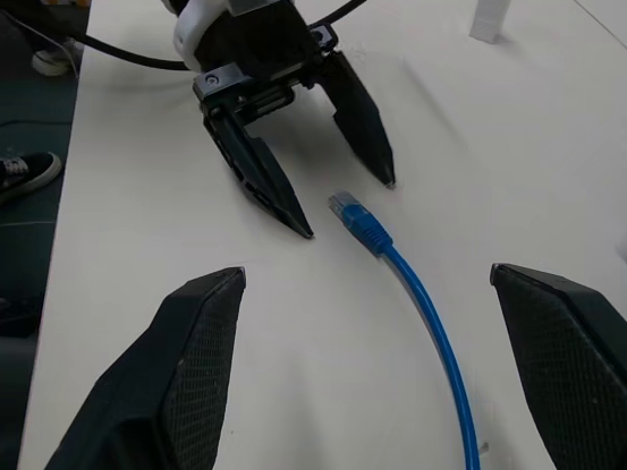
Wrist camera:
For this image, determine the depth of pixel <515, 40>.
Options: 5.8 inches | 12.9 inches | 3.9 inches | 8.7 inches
12.9 inches

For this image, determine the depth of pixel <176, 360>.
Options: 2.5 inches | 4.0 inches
2.5 inches

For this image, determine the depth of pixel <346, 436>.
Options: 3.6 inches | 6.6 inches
6.6 inches

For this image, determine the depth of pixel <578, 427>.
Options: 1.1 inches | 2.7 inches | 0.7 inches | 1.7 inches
2.7 inches

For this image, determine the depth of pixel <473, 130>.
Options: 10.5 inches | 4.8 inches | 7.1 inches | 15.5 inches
10.5 inches

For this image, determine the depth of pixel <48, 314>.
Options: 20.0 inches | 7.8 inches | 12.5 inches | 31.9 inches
7.8 inches

